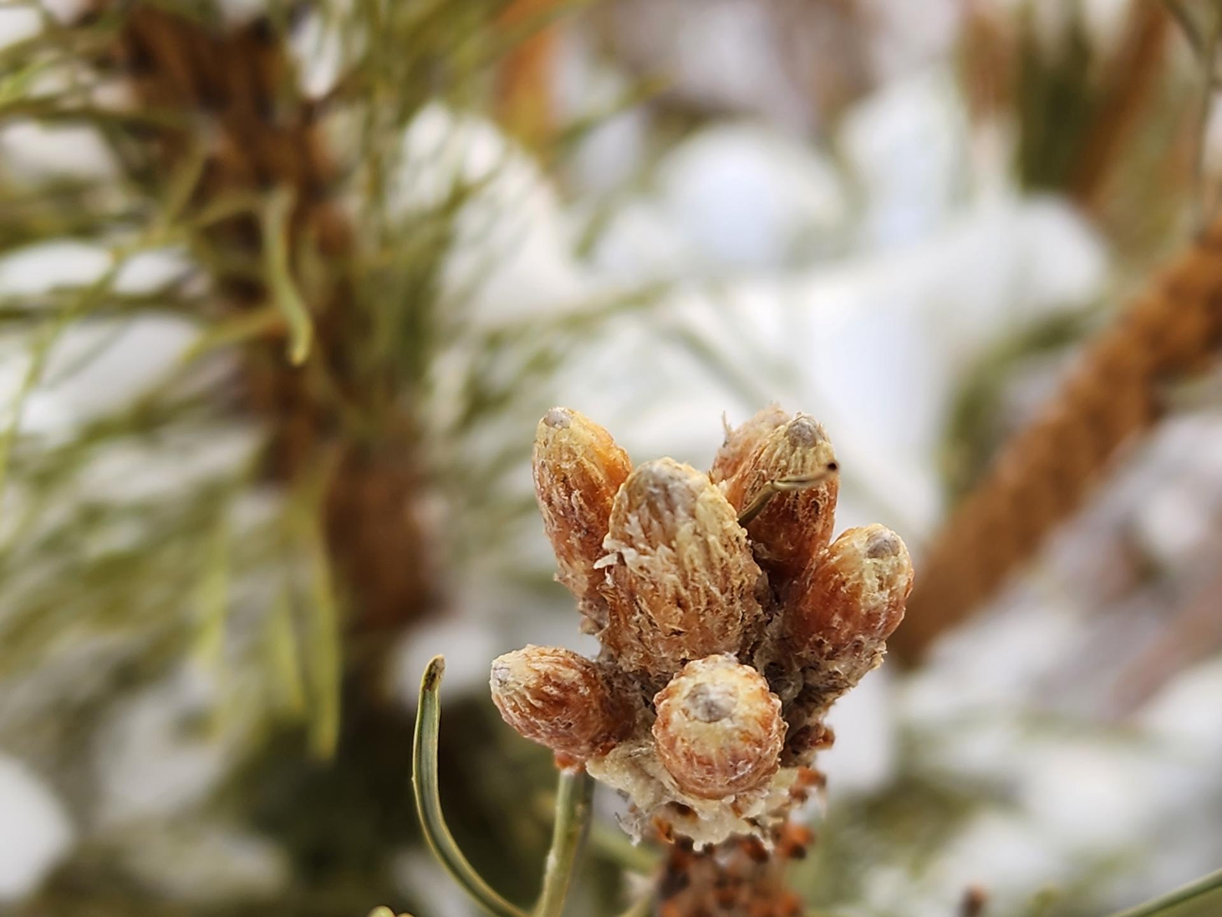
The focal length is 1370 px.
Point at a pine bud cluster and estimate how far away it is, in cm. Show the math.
Location: (704, 619)
Edges: (667, 831), (737, 428)
Size in the image = sqrt((737 - 667)^2 + (831 - 428)^2) = 409 px
True size: about 2.5 cm
Depth = focal length * true size / size in the image = 1370 * 2.5 / 409 = 8.4 cm
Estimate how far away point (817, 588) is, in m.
0.084
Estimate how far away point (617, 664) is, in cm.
8.8
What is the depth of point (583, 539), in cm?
8.6
